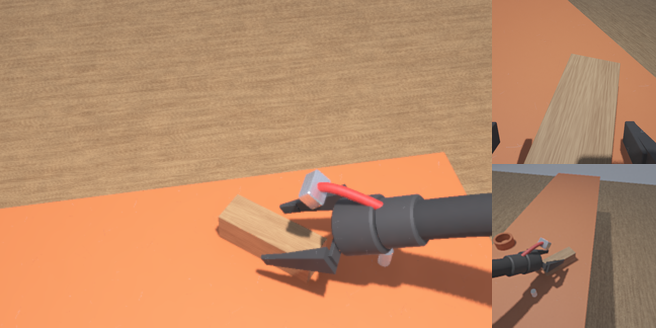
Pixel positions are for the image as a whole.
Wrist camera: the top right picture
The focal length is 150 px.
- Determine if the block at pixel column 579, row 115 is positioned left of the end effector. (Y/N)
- N
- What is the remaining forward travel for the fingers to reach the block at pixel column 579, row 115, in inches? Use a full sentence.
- Depth-wise, along the approach, the block at pixel column 579, row 115 lies in front of the fingers by 0.5 in.
